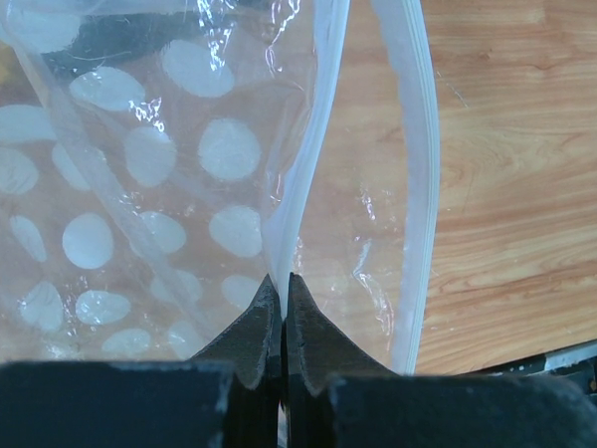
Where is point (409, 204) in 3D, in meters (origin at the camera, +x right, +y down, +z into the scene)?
(0.088, -0.015, 0.344)

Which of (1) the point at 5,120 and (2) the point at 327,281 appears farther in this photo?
(2) the point at 327,281

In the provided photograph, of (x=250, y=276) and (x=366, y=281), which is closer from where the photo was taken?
(x=250, y=276)

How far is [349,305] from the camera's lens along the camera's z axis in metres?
0.333

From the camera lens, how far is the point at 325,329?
0.096 meters

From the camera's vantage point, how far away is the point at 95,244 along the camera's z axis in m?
0.275

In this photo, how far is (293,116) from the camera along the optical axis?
30.2 cm

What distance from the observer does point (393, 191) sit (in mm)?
343

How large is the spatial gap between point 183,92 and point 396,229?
18.9 centimetres

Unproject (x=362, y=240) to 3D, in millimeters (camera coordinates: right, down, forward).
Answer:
(50, 13, 336)

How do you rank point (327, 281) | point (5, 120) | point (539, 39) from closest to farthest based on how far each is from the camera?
point (5, 120) < point (327, 281) < point (539, 39)

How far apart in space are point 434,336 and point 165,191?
0.239 metres

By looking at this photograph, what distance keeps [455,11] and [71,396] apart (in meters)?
0.405

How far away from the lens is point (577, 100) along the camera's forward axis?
391 millimetres

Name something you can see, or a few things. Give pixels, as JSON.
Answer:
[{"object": "zipper", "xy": [308, 159]}]

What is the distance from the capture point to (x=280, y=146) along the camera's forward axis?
30.3cm

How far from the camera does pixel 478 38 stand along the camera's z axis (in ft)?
1.196
